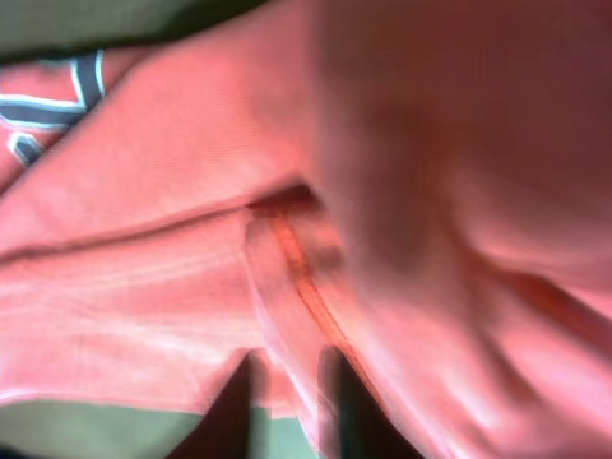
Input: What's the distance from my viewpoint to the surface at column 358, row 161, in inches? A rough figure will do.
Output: approx. 4 inches
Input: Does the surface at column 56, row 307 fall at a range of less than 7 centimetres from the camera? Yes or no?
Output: no
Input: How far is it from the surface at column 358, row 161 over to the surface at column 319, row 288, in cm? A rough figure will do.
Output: approx. 4 centimetres
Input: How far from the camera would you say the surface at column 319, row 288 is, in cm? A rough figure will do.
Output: approx. 13 centimetres
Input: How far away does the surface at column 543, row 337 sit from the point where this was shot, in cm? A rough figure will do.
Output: approx. 11 centimetres
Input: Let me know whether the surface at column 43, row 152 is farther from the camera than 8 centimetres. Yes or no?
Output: yes
